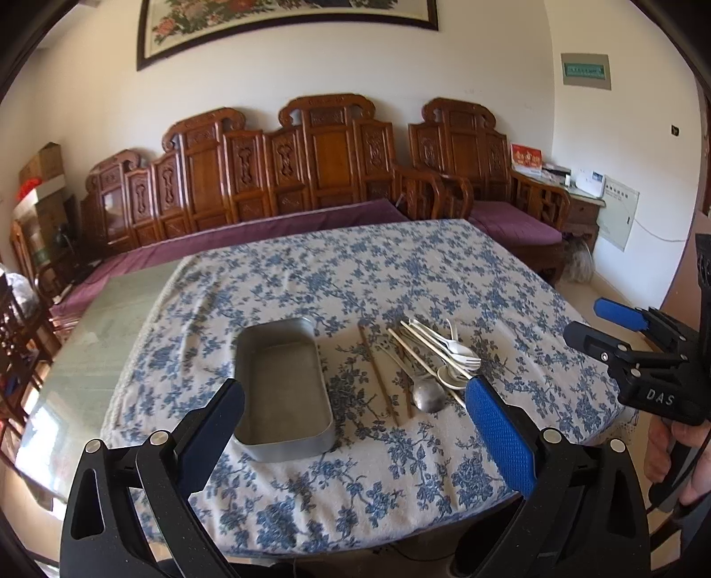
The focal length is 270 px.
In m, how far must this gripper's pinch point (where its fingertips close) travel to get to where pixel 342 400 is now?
0.259

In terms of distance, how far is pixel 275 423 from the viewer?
13.21 inches

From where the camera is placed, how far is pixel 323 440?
0.916 feet

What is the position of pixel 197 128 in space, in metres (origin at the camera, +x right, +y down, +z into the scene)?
(-0.874, -0.961, 1.097)

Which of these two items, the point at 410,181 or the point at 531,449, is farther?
the point at 410,181

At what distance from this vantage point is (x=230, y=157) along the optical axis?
4.000 feet

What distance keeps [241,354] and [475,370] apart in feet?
1.191

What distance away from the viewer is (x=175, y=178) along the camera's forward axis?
1.194 meters

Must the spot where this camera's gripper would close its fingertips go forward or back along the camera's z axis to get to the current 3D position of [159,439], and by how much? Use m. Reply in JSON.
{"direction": "back", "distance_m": 0.068}

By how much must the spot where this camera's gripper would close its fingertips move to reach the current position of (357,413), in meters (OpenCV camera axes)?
(0.003, 0.115, 0.217)

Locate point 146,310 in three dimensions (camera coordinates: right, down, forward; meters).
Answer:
(-0.538, 0.020, 0.557)

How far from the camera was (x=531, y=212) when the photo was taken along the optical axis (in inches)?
52.19

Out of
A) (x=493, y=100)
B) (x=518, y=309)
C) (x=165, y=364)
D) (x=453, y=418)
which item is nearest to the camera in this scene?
(x=453, y=418)

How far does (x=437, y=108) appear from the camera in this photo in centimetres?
126.0

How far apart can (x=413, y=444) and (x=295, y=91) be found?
161.6cm

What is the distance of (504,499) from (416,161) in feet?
5.170

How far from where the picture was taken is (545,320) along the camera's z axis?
18.45 inches

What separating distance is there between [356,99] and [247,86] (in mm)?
613

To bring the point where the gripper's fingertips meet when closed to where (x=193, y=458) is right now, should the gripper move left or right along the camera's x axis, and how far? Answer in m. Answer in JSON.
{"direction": "left", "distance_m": 0.052}

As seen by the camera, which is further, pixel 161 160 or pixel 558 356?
pixel 161 160

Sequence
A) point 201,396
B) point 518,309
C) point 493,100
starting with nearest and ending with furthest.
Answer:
1. point 201,396
2. point 518,309
3. point 493,100

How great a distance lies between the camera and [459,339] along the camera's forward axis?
44.9 cm

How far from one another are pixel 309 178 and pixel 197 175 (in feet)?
2.114

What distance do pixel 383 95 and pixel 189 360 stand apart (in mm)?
1572

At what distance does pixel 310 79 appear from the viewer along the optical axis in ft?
3.651

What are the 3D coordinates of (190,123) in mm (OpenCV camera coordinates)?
(-912, -995, 1070)

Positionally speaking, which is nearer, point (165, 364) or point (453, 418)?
point (453, 418)
